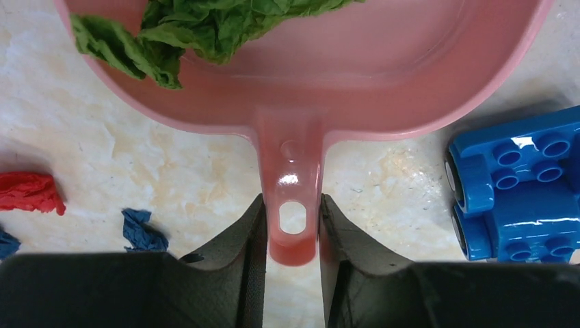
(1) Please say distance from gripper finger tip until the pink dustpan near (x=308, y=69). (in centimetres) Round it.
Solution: roughly 6 cm
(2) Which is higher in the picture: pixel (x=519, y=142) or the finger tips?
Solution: pixel (x=519, y=142)
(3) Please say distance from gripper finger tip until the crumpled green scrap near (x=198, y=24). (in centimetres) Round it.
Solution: roughly 9 cm
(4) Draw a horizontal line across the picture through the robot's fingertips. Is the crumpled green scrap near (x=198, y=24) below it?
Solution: no
